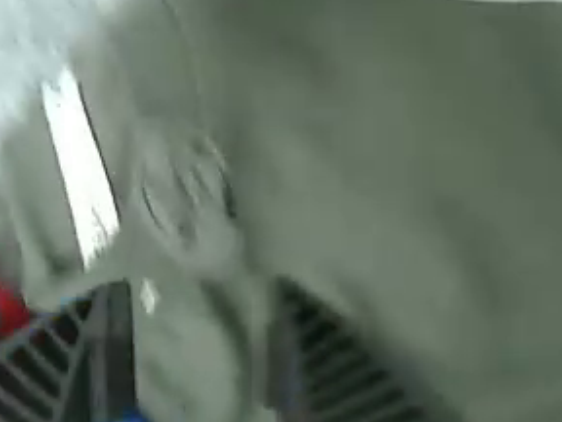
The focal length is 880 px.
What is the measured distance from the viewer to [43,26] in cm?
23.6

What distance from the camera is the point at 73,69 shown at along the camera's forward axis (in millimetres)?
228

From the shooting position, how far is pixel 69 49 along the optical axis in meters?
0.236

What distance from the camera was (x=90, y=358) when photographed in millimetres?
117
